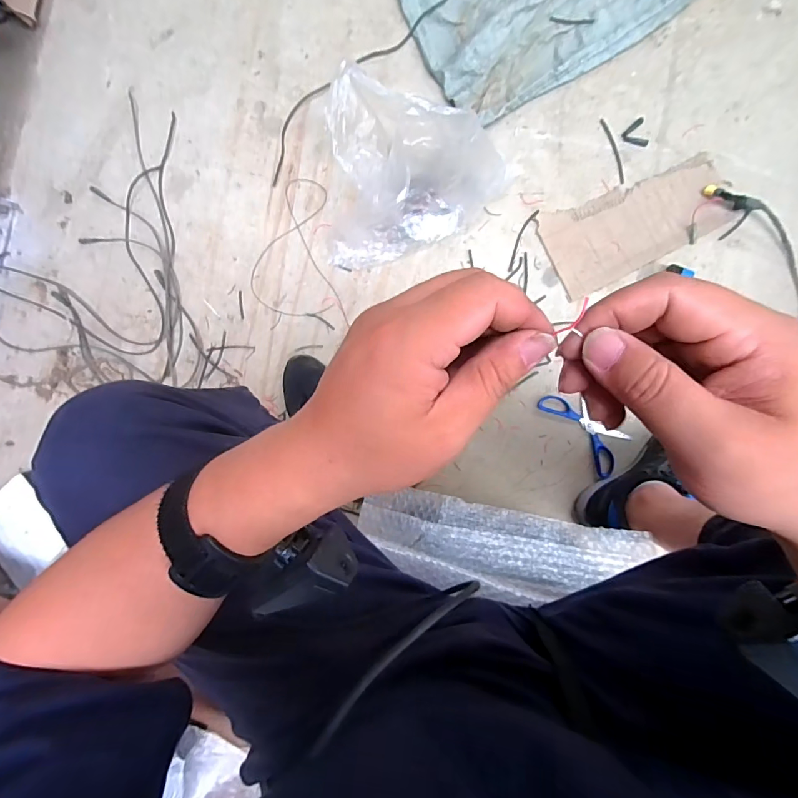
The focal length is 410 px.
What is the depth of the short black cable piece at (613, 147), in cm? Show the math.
Edge pixels: (602, 117), (624, 183)
True size ≈ 11.8 cm
Apparent size = √((624 - 602)² + (183 - 117)²) = 70 px
Depth = focal length · true size / apparent size = 410 · 11.8 / 70 = 69.1 cm
